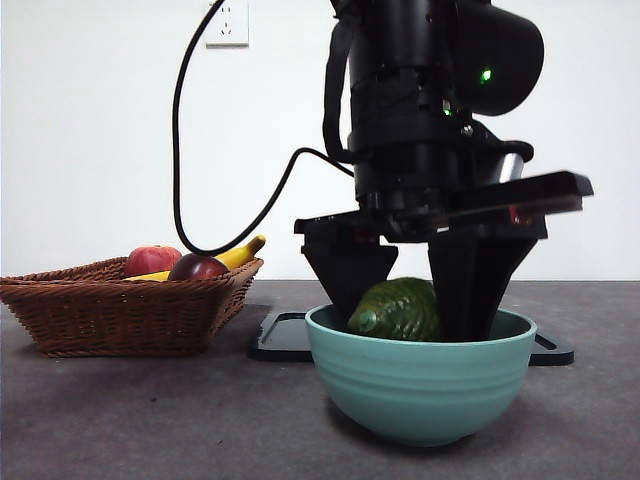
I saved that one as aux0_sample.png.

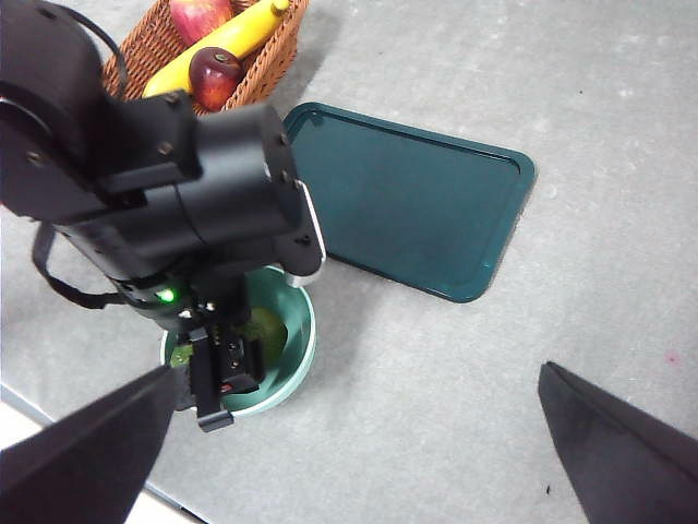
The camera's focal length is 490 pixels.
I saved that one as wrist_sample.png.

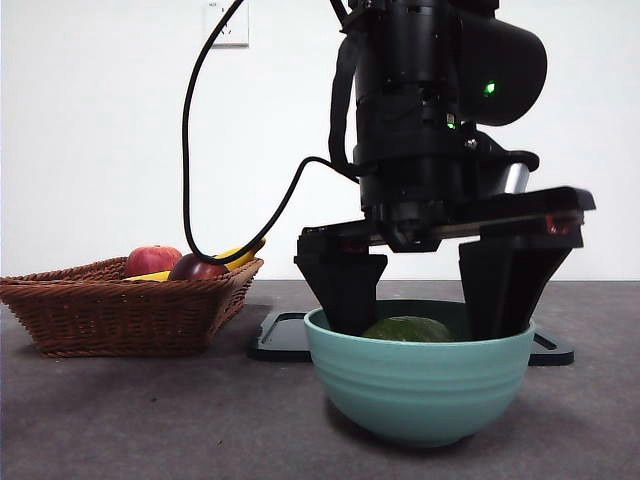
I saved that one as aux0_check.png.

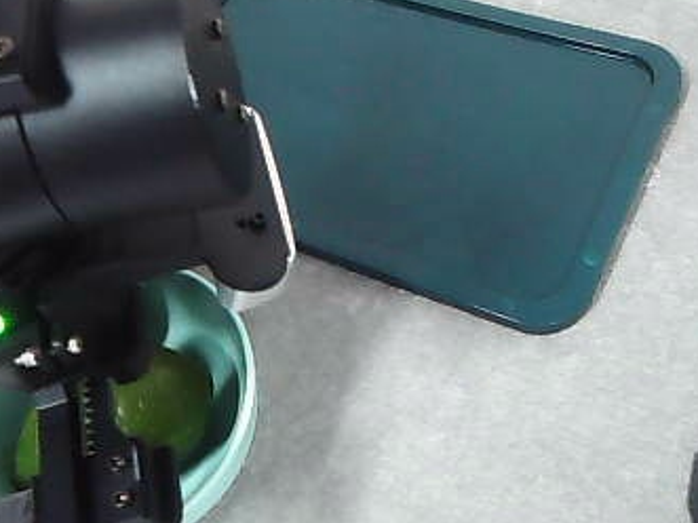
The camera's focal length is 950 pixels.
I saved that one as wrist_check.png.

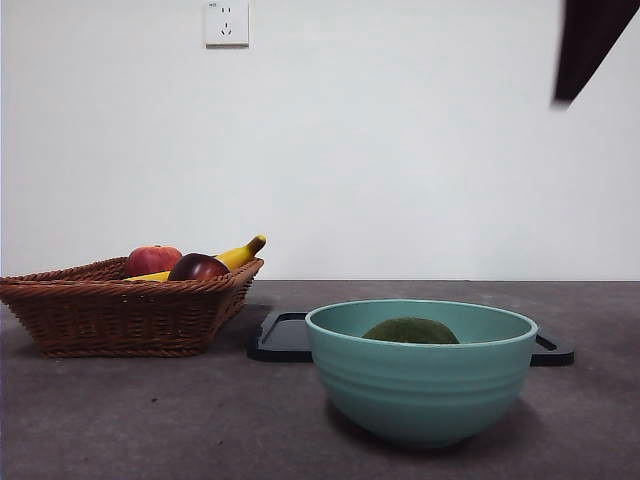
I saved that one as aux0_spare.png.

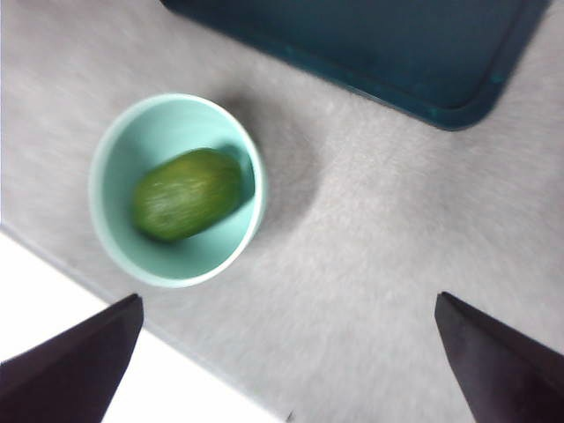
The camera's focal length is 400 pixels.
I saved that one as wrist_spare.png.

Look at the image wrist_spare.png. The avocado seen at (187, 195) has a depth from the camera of 25.6cm.
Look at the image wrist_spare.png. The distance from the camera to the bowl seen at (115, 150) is 26.9cm.
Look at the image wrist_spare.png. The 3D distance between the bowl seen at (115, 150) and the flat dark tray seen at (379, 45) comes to 19.1cm.
